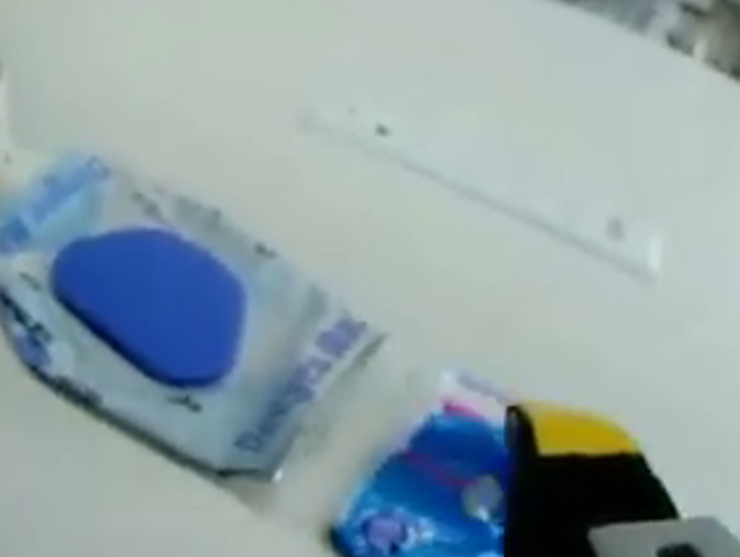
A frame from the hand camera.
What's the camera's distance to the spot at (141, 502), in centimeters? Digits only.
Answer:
20.6
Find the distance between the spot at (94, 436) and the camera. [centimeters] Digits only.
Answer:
21.8
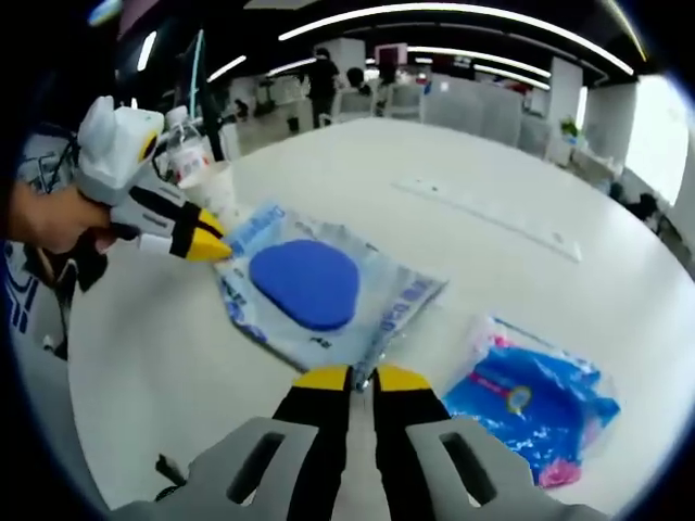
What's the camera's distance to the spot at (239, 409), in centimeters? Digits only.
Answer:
11.4
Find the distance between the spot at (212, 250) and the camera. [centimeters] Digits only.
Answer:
18.4
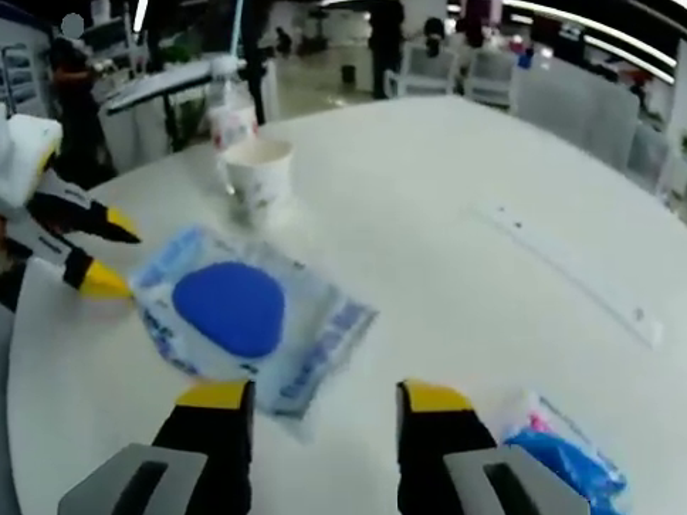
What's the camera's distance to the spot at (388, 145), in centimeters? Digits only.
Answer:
48.5
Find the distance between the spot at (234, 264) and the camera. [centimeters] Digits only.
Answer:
25.6
